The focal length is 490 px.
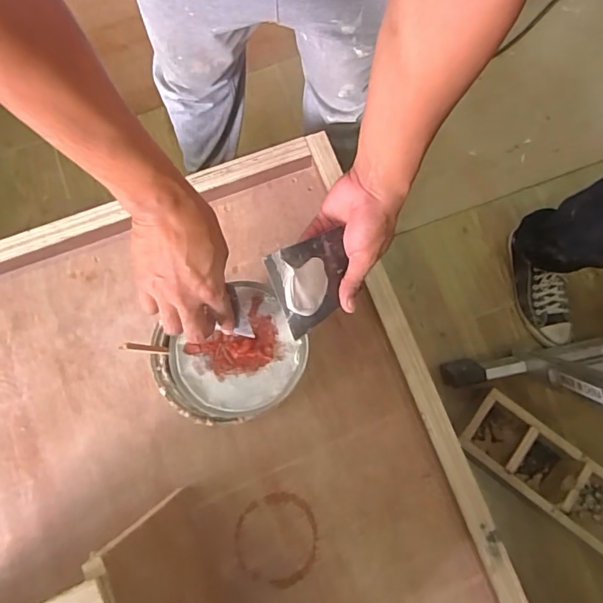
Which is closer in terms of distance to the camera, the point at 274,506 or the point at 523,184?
the point at 274,506

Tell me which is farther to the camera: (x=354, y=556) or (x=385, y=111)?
(x=354, y=556)

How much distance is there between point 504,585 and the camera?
26.02 inches

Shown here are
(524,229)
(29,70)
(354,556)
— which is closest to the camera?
(29,70)

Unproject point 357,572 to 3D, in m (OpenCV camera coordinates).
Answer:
(0.079, 0.376, 0.701)

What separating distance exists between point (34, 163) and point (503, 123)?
1181 mm

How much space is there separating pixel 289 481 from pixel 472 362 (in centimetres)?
51.5

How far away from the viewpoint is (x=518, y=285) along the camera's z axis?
1115mm

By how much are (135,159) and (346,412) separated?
1.652 feet

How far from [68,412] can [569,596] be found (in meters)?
1.054

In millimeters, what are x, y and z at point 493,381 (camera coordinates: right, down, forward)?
(416, 170, 1060)

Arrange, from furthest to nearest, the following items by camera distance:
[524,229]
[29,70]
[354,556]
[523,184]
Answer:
[523,184]
[524,229]
[354,556]
[29,70]

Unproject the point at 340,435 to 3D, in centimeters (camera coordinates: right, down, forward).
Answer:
(6.0, 20.0, 74.9)

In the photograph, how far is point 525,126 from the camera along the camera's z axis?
1.211 metres

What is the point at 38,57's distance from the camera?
33.2 cm

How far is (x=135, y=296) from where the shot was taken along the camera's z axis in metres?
0.783

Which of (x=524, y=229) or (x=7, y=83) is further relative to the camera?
(x=524, y=229)

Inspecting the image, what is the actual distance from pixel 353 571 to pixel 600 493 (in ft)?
2.125

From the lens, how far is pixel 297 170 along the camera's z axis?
2.661 feet

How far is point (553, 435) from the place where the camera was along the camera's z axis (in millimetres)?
999

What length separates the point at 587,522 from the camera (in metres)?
1.031

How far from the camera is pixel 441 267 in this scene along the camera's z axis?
45.17 inches

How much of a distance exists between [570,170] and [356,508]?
929 mm
